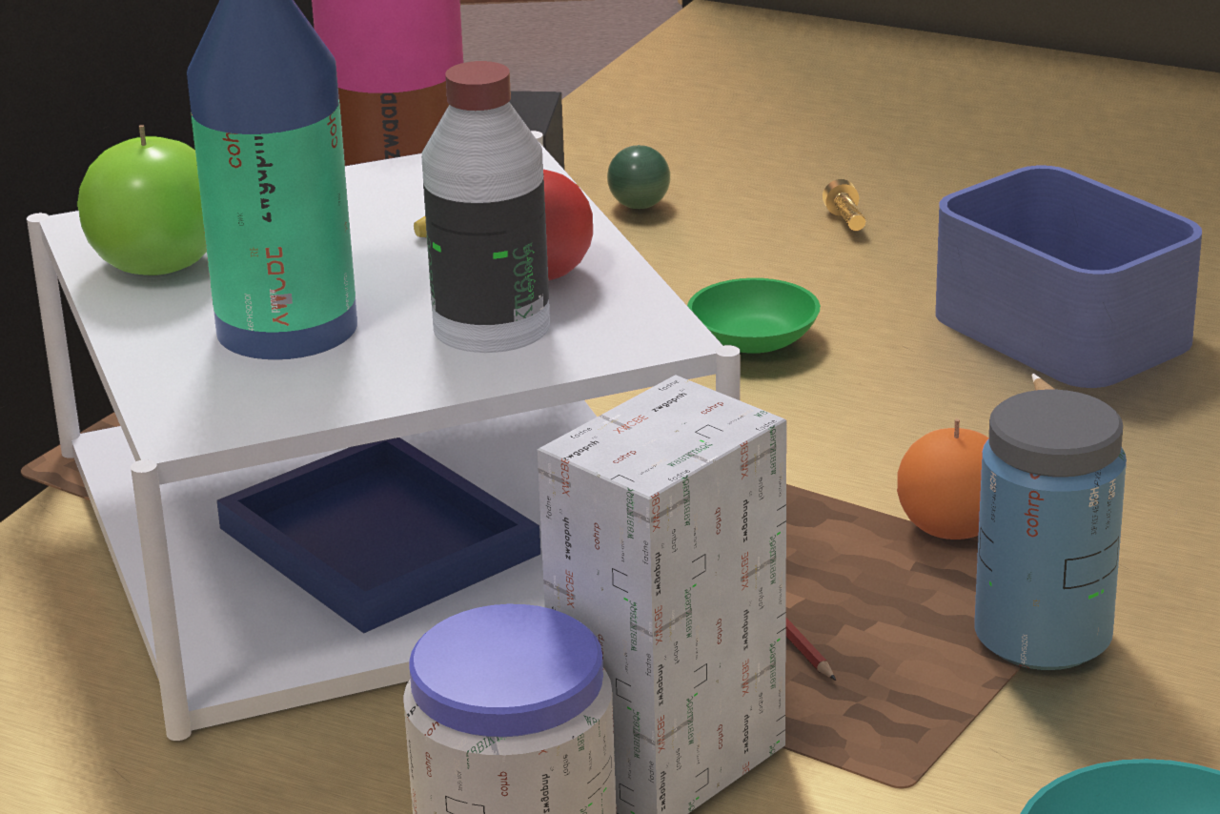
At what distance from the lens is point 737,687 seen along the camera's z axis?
1.167 m

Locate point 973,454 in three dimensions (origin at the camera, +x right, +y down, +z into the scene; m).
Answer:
(0.187, 0.024, 1.342)

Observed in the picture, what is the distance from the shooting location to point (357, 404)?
1.211 meters

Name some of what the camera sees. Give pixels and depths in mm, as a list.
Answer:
- tray (378,530): 1367 mm
- bowl (756,313): 1600 mm

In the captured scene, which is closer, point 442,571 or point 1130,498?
point 442,571

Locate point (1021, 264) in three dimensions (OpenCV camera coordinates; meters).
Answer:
(0.240, -0.083, 1.518)

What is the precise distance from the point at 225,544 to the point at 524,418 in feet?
0.657

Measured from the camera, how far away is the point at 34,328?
185.4 centimetres

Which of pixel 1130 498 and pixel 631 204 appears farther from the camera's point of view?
pixel 631 204

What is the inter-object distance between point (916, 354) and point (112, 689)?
541 mm

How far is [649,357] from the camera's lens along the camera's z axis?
124.4 centimetres

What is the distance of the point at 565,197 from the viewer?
129.4 centimetres

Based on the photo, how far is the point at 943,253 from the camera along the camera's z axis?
5.157 feet

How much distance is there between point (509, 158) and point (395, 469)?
0.267m

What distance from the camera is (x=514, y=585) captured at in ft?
4.335

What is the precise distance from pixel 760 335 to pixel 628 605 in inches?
17.88

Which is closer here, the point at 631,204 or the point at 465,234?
the point at 465,234

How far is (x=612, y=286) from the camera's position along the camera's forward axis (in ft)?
4.310
